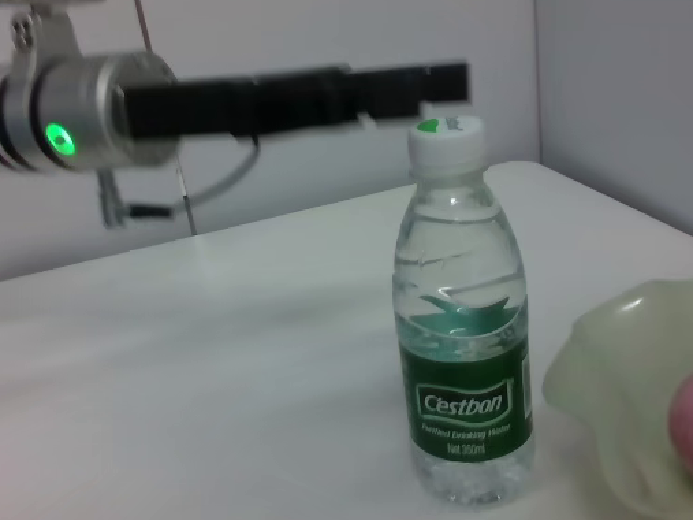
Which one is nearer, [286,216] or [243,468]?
[243,468]

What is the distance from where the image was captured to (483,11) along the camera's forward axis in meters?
0.786

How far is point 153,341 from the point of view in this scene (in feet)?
1.933

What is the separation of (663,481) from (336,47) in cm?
50.7

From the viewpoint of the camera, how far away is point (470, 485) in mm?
380

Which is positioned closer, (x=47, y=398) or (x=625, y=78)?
(x=47, y=398)

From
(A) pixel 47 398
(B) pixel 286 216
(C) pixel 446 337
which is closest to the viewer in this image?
(C) pixel 446 337

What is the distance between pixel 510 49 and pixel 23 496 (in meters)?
0.592

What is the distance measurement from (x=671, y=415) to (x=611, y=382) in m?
0.040

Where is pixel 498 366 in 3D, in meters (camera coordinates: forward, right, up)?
(0.355, 0.065, -0.046)

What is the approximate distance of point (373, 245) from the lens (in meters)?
0.694

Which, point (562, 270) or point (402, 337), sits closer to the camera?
point (402, 337)

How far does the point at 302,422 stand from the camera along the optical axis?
1.550 feet

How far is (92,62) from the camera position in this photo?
1.277ft

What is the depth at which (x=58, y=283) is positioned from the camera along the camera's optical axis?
2.336 ft

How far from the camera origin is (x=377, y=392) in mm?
490

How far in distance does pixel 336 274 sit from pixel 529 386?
293 mm

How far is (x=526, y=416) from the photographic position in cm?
37.7

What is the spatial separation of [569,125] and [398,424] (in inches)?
17.13

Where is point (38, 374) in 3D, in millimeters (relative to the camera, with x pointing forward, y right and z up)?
(569, -209, -78)

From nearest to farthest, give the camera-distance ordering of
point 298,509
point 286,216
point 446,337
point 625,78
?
point 446,337 → point 298,509 → point 625,78 → point 286,216

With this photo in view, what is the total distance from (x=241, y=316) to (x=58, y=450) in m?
0.169

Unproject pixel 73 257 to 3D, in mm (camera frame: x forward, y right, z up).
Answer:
(764, -250, 2)
